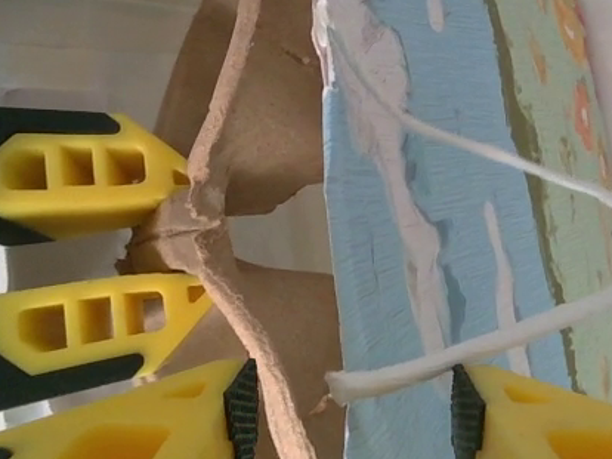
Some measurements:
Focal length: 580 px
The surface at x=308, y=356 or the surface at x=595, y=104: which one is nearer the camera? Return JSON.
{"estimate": "surface at x=308, y=356"}

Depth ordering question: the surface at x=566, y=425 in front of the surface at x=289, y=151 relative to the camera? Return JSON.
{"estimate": true}

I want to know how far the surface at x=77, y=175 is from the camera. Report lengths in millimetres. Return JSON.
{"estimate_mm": 159}

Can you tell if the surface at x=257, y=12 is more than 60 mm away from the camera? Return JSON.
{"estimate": true}

